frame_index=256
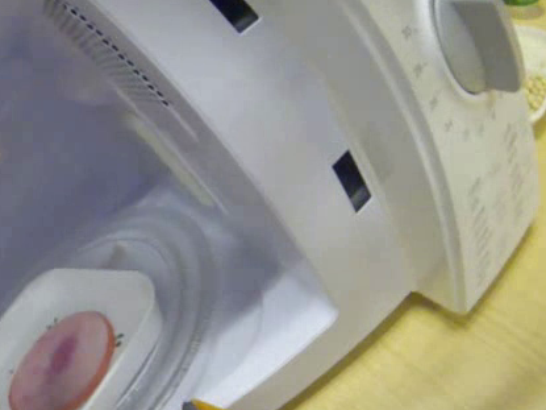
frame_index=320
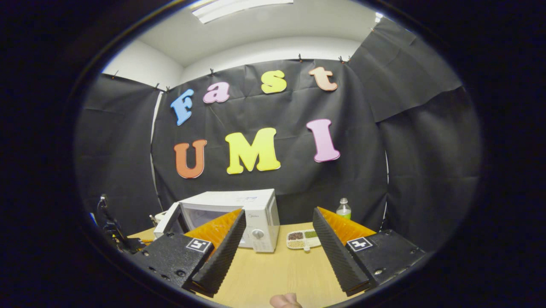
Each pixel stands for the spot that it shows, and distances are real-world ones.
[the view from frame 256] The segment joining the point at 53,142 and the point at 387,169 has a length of 32 centimetres.
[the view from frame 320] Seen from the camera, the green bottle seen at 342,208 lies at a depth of 47 centimetres.
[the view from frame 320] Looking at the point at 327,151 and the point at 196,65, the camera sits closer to the point at 327,151.
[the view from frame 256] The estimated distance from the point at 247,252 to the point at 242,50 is 15 centimetres.
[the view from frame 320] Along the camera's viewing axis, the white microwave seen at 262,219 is 43 centimetres out.
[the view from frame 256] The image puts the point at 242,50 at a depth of 12 centimetres.
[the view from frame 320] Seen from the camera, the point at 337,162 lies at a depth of 84 centimetres.
